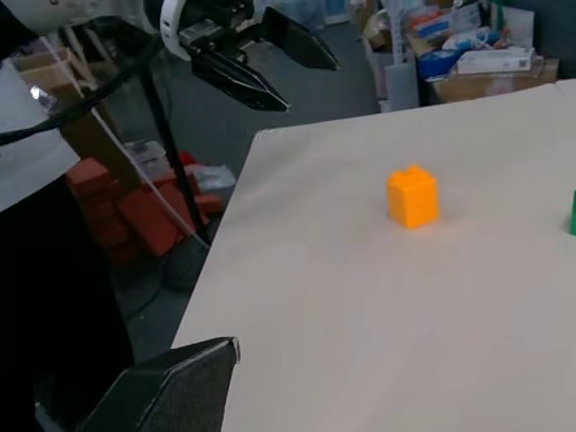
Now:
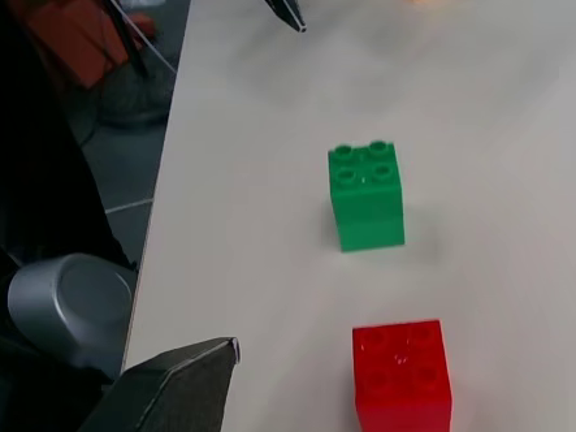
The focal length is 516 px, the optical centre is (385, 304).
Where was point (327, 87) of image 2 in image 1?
[321, 315]
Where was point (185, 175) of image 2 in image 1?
hidden
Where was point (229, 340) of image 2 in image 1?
on the gripper
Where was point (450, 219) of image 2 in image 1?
out of view
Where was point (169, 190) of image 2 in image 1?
hidden
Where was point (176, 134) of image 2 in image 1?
hidden
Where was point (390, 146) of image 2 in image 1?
moved
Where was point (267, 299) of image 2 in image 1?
out of view
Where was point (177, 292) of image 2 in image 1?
out of view
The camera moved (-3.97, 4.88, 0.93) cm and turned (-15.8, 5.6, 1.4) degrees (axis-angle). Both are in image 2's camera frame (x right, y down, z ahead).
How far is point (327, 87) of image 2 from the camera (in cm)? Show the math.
In image 1: (321, 315)
Lens distortion: small
Corrected for the turn = (321, 315) rotated by (15.8, -5.6, -1.4) degrees = (264, 171)
Shift in y = 171 - 87 = 84 px
Pixels from centre = 171 - 304 = -133 px
Depth = (focal length * move down - pixels from centre * move ahead) / shift = (516 * 4.88 - (-133) * 0.93) / 84 = (2518.08 - (-123.69)) / 84 = 2641.77 / 84 = 31.4 cm
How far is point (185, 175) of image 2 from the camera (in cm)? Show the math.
In image 1: hidden, so can't triangulate
Depth ~ 27.3 cm
